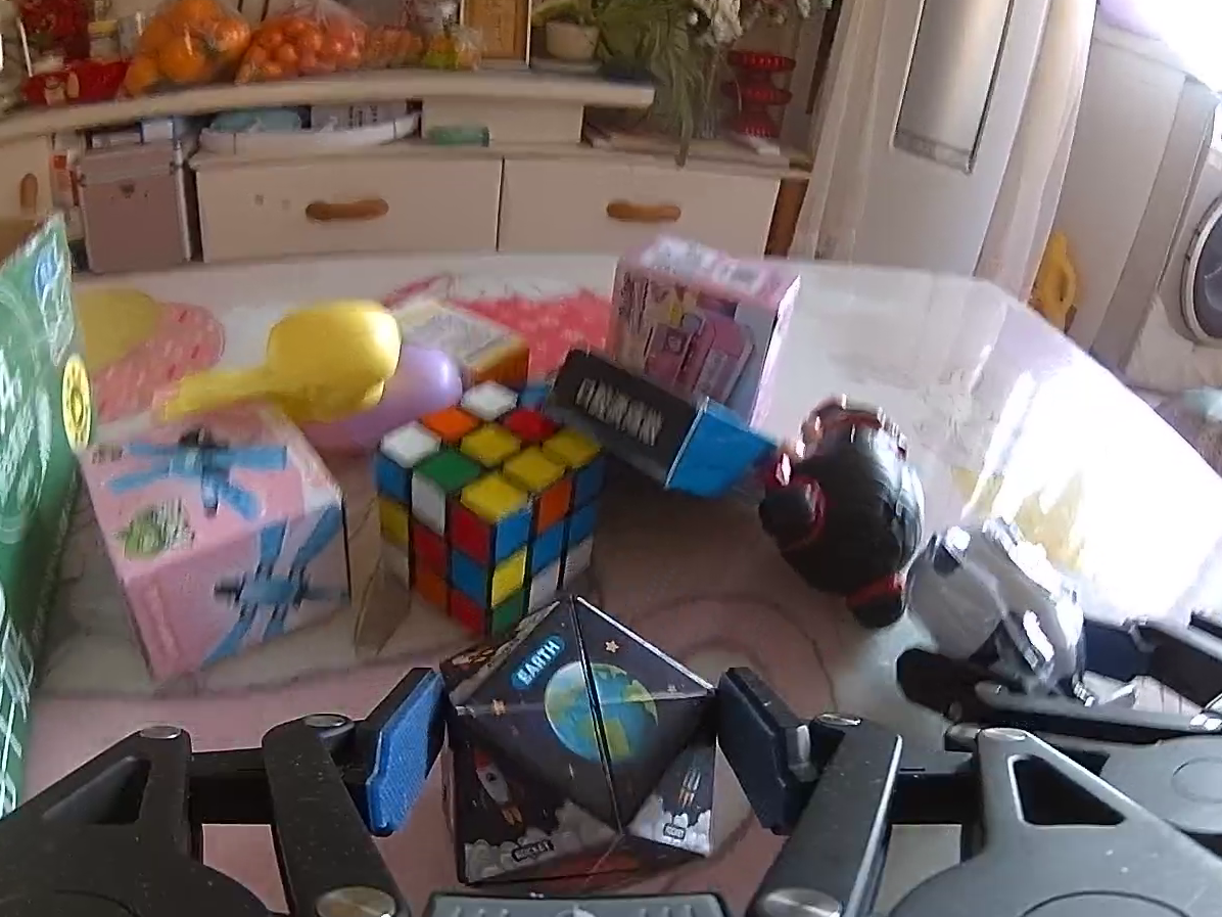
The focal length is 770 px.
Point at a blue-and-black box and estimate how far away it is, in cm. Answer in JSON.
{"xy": [667, 438], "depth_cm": 19.2}
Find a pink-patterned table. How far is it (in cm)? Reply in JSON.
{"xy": [729, 591], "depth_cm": 25.4}
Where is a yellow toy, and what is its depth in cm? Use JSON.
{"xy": [320, 366], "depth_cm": 21.0}
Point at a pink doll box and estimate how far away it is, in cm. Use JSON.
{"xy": [708, 335], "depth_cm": 26.6}
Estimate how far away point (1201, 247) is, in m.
1.283
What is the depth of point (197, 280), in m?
0.409
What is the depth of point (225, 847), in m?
0.167
